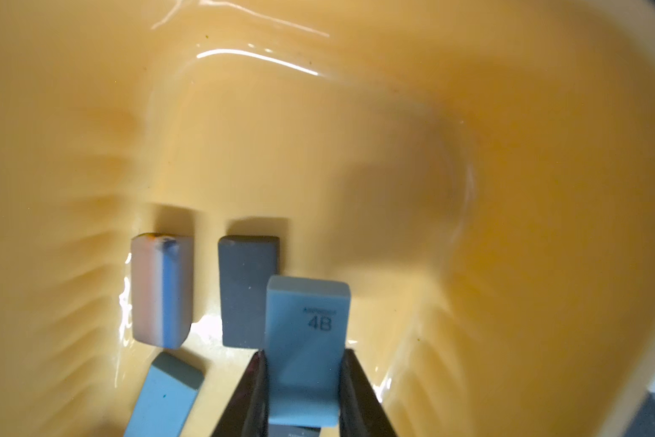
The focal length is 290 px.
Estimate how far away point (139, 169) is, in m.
0.118
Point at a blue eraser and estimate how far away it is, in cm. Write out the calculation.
Position in the image: (307, 305)
Opposite edges: (299, 426), (309, 279)
Span in pixels = √((309 - 299)² + (426 - 279)²) = 147 px
Actual span ≈ 4.0 cm
Depth = focal length × actual span / span in pixels = 290 × 4.0 / 147 = 7.9 cm
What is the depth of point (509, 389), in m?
0.085
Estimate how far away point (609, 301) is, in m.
0.065
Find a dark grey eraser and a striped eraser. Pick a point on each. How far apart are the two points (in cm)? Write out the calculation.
Dark grey eraser: at (248, 254), depth ≈ 11.5 cm
Striped eraser: at (160, 254), depth ≈ 11.4 cm
Gap across the image ≈ 3.5 cm
Depth gap = 11.5 - 11.4 = 0.1 cm
Straight-line distance = √(gap across the image² + depth gap²) = √(3.5² + 0.1²) = 3.5 cm
